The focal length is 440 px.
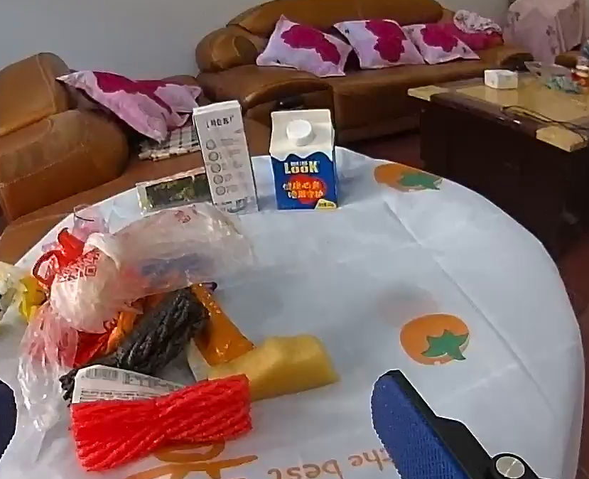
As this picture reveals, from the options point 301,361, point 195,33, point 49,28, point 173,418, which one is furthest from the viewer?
point 195,33

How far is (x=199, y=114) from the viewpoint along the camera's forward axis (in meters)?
0.46

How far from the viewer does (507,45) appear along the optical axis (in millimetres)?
2827

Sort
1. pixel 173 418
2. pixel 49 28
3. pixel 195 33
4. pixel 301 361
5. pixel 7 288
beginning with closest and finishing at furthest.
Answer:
pixel 173 418 → pixel 301 361 → pixel 7 288 → pixel 49 28 → pixel 195 33

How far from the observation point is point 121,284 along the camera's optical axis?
28.2 centimetres

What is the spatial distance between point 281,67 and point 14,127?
145.3cm

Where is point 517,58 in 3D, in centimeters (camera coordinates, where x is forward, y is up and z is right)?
(262.6, 123.9, 164.3)

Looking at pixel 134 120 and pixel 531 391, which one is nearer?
pixel 531 391

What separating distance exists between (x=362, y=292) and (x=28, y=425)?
28.6cm

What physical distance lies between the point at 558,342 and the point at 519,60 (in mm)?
3054

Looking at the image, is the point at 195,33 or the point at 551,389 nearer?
the point at 551,389

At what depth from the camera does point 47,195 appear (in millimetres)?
1192

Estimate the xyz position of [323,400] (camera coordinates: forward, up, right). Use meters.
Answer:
(0.277, -0.105, 0.023)

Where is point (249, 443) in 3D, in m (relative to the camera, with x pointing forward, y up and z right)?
(0.247, -0.124, -0.023)

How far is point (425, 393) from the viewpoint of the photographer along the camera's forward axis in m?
0.27

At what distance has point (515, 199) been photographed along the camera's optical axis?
1.45 metres

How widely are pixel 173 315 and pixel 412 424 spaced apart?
0.721 ft

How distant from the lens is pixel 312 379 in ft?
0.93

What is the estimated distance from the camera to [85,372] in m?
0.26

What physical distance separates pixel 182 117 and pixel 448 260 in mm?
1725

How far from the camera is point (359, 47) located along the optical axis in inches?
99.06

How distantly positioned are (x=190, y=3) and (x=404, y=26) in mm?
1471

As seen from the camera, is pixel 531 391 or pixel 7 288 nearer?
pixel 531 391
